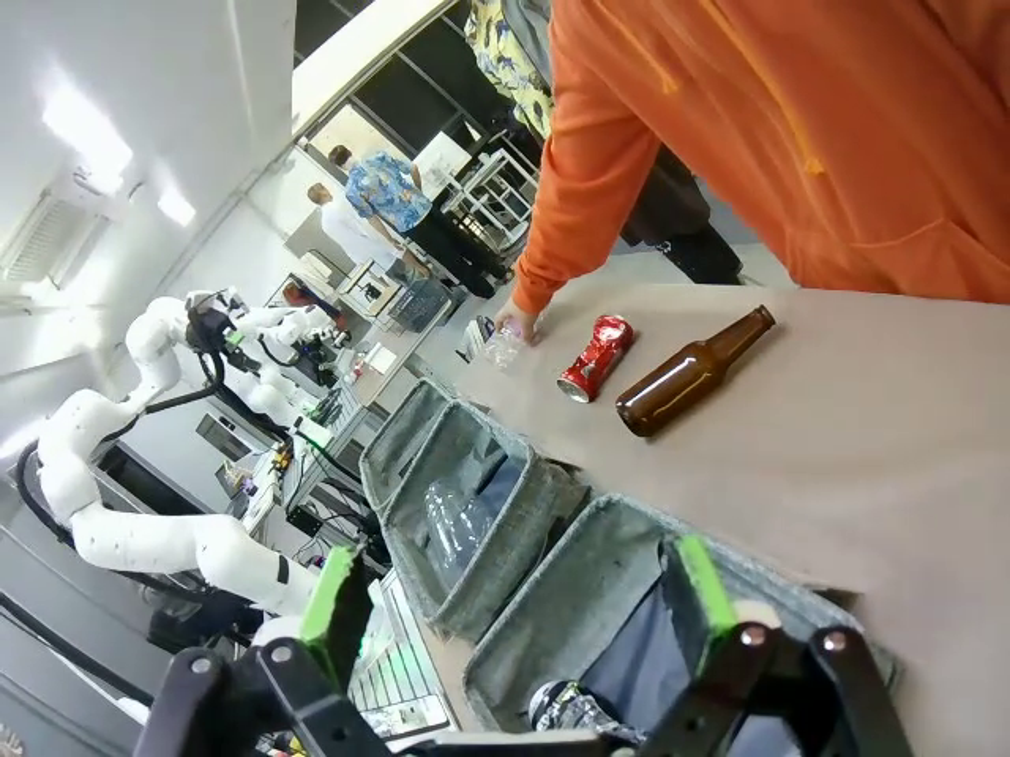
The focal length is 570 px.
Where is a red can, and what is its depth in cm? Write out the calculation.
Position in the image: (595, 357)
Edge pixels: (571, 396), (623, 319)
Span in the image = √((623 − 571)² + (396 − 319)²) = 93 px
Physical span ≈ 12.7 cm
Depth = focal length × physical span ÷ span in the image = 570 × 12.7 ÷ 93 = 77.8 cm
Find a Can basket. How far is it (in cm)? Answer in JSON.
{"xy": [632, 529], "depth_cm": 47.8}
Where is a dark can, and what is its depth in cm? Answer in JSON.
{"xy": [576, 712], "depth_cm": 38.2}
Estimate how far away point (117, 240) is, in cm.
321.4
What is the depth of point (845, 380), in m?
0.445
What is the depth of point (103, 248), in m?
3.069
